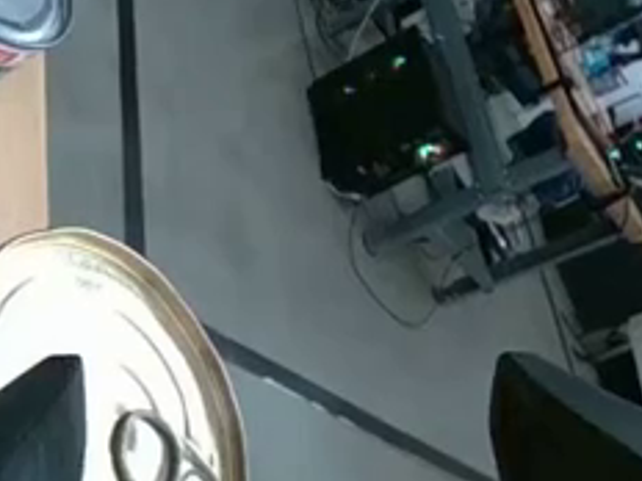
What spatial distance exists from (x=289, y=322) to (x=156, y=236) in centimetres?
54.9

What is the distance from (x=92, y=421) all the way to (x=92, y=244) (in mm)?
41

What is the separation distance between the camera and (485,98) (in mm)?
3217

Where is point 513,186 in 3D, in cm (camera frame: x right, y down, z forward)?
(63.8, -18.3, 313.0)

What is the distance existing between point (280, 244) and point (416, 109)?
78.2cm

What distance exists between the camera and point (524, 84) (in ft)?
11.702

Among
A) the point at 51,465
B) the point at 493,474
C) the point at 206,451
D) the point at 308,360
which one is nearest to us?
the point at 51,465

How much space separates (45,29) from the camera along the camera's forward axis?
309 mm

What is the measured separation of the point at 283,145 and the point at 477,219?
1.057m

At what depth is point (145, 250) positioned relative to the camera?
6.804 feet

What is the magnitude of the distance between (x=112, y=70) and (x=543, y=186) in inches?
69.32

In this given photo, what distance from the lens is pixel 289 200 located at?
2863 mm

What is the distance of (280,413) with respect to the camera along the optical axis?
7.550 ft

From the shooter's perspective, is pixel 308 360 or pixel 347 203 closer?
pixel 308 360

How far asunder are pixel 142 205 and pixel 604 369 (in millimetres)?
3469

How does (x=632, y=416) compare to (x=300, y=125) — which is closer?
(x=632, y=416)

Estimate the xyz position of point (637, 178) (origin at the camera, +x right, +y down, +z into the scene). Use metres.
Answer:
(1.128, -0.225, 3.377)

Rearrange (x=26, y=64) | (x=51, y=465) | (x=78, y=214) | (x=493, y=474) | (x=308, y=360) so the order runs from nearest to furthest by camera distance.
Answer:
(x=51, y=465) → (x=26, y=64) → (x=78, y=214) → (x=308, y=360) → (x=493, y=474)

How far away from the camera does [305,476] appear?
2.267m

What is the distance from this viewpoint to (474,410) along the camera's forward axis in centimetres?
350.5

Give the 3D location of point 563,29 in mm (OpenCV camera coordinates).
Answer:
(902, -801, 3517)

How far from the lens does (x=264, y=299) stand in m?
2.458

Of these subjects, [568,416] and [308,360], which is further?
[308,360]
